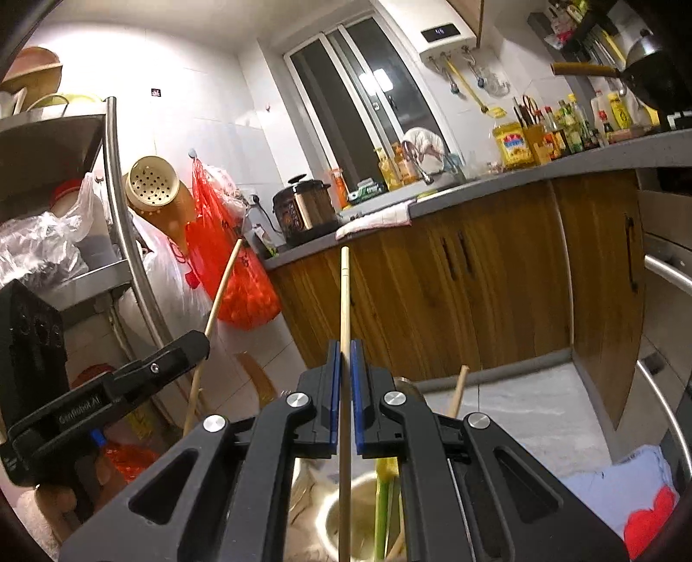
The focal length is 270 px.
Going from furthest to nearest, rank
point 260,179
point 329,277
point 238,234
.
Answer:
point 260,179 > point 329,277 > point 238,234

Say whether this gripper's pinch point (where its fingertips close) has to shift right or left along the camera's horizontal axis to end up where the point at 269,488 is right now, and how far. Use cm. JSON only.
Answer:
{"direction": "left", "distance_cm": 1.8}

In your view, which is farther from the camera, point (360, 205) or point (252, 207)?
point (360, 205)

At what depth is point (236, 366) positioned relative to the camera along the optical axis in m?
0.908

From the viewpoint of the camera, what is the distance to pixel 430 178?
3.400 ft

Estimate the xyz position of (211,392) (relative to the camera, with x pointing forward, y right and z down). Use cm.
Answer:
(77.4, -44.9, 37.2)

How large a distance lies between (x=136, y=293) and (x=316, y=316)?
32.33 inches

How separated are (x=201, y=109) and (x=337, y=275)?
1.087m

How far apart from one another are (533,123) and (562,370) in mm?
1094

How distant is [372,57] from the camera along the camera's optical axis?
1269mm

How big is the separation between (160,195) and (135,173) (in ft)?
0.441

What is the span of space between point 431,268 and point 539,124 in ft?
2.818

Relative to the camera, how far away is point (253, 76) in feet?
4.229

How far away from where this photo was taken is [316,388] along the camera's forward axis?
0.283 ft

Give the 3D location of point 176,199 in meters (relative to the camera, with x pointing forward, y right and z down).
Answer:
(0.806, -0.614, -0.312)

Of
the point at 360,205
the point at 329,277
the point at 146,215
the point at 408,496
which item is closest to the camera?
the point at 408,496

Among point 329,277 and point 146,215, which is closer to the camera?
point 146,215

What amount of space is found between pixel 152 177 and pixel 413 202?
926mm

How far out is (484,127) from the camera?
1.046 m

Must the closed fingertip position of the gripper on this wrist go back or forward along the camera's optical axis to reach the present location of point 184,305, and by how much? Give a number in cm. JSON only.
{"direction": "forward", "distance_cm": 47.8}

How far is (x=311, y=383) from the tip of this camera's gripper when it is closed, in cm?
4.2

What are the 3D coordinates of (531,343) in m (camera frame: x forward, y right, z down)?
(0.816, 0.725, 0.232)

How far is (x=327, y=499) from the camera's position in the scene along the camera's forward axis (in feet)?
0.465

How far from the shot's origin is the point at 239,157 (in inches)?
46.76

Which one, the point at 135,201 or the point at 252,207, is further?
the point at 252,207

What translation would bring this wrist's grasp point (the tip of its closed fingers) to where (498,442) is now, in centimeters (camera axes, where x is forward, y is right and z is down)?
(-7.6, 4.1, 0.7)

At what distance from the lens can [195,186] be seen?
88.4 centimetres
